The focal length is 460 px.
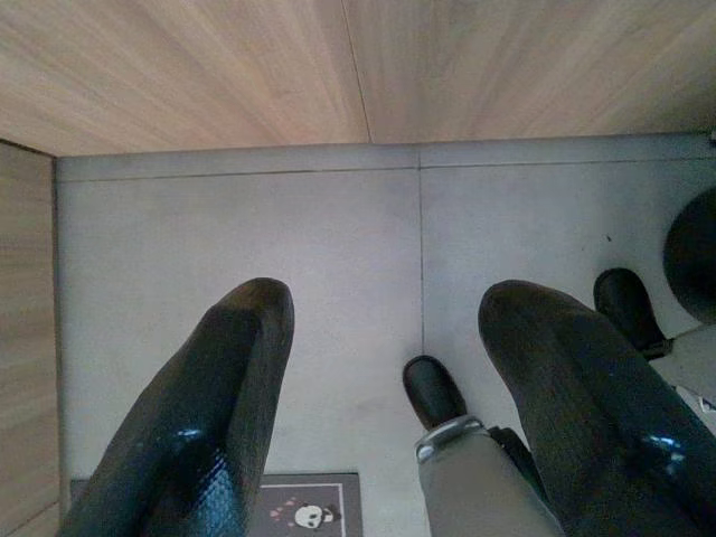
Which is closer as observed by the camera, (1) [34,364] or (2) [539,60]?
(2) [539,60]

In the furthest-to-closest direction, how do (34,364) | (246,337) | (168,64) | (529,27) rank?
(34,364), (168,64), (529,27), (246,337)

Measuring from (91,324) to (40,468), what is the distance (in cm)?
21.0

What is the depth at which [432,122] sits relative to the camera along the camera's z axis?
1.788 ft

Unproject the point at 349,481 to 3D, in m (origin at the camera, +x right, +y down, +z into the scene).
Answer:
(-0.014, 0.328, 0.679)

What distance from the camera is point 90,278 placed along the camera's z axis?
2.332 feet

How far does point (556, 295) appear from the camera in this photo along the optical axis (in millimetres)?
85

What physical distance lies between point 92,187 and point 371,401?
544 mm

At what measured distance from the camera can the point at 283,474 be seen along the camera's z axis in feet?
2.262

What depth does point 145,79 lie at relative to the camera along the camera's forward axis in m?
0.409

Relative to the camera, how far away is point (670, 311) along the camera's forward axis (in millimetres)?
633

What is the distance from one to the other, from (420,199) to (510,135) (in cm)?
15.0

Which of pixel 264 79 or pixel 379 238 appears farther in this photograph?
pixel 379 238

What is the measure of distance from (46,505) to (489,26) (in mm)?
822

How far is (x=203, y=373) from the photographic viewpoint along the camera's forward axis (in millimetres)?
63

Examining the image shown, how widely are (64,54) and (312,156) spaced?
0.355m

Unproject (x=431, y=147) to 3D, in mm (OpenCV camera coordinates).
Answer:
(105, -171, 663)

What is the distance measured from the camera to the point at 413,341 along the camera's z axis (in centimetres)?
66.8

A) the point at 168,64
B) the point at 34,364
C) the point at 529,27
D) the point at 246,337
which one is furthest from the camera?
the point at 34,364

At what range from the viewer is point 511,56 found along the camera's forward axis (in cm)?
37.0

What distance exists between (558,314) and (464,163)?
0.613m

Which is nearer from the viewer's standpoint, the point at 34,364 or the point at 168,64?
the point at 168,64

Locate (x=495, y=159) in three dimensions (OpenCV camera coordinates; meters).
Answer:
(0.196, -0.151, 0.654)
